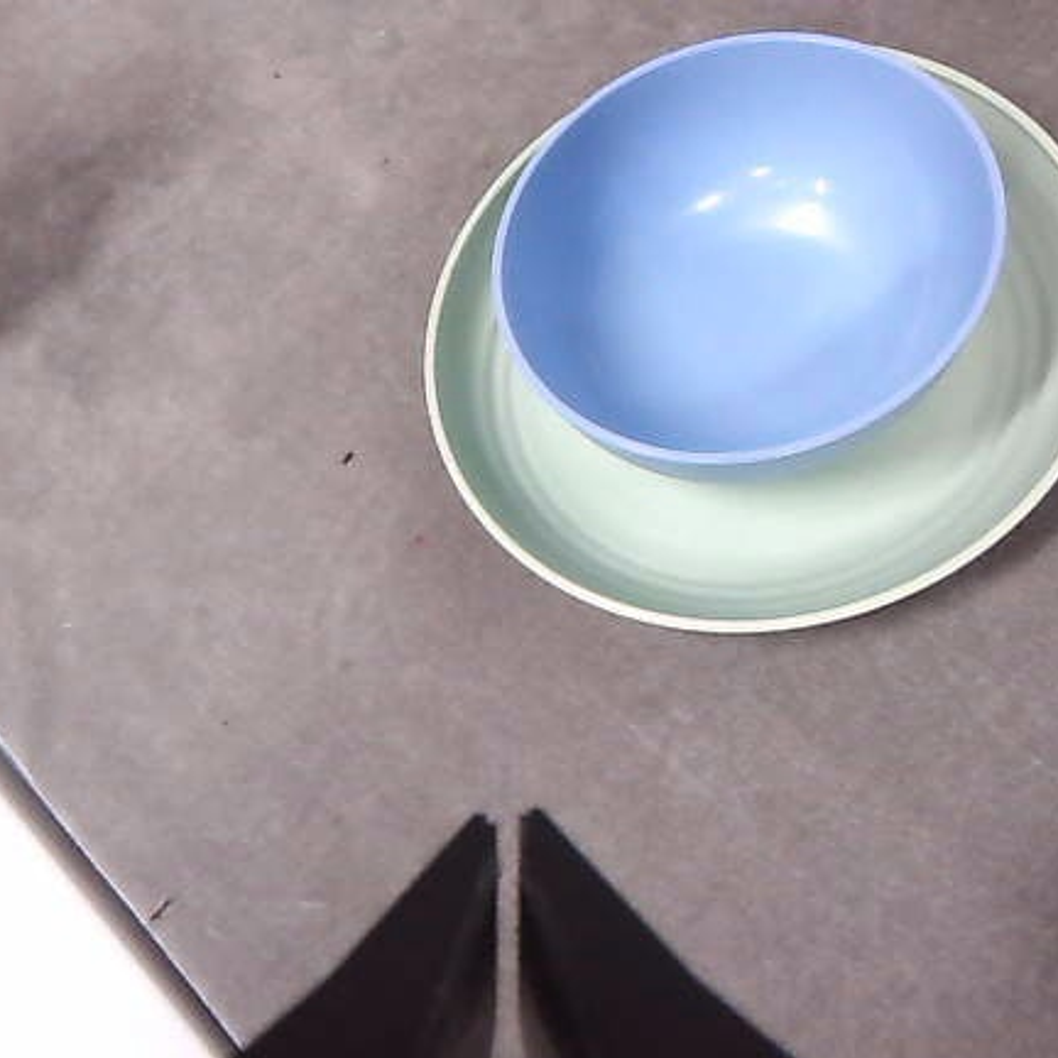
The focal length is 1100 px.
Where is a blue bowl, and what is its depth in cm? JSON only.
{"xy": [753, 246], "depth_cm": 35.3}
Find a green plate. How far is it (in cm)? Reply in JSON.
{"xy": [833, 537], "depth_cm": 31.9}
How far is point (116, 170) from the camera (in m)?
0.46
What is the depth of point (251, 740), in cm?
35.5
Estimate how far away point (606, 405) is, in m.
0.34
